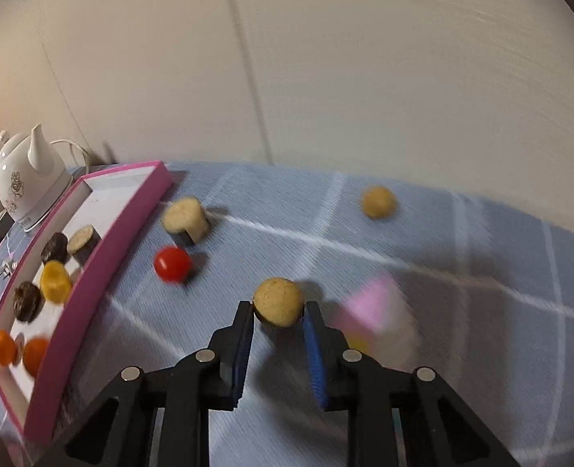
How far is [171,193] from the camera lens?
237 mm

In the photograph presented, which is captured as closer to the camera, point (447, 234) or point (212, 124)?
point (447, 234)

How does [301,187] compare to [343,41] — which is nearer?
[343,41]

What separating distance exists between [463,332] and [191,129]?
0.309 meters

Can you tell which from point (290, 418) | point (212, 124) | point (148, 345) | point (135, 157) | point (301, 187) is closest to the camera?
point (290, 418)

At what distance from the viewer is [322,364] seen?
0.077 metres

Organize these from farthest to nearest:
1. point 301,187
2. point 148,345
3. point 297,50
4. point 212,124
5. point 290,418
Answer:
1. point 212,124
2. point 301,187
3. point 297,50
4. point 148,345
5. point 290,418

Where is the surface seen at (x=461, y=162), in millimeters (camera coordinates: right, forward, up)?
(146, 164, 60)

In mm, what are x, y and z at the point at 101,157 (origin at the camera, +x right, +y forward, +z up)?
(-354, 364, 150)

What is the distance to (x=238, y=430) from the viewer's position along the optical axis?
9.5 cm

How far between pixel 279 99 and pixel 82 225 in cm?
27.7

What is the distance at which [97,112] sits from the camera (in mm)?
273

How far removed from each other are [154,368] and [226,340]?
8.0 centimetres

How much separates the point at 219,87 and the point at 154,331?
8.43 inches

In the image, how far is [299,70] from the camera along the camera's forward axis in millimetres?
167

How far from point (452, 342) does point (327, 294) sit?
82 mm

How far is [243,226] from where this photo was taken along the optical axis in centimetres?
18.9

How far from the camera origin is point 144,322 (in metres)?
0.143

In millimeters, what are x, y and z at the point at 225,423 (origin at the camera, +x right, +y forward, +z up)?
(-31, 98, -98)

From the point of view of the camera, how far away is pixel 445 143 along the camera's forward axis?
0.161 metres

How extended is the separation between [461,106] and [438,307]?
14.4 cm

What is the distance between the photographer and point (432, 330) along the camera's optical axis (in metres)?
0.115

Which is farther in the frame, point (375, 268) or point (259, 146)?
point (259, 146)
